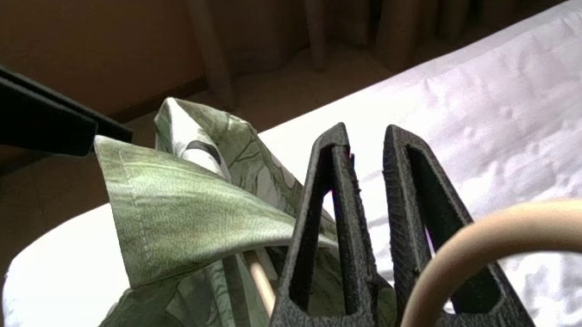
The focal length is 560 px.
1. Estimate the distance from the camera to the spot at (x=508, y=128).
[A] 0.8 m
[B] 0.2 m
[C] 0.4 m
A
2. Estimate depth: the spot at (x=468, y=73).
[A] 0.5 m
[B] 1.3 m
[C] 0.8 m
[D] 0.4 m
C
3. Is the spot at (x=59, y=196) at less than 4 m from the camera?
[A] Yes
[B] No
A
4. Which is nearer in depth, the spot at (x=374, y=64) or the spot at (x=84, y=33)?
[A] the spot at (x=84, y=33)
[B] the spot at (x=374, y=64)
A
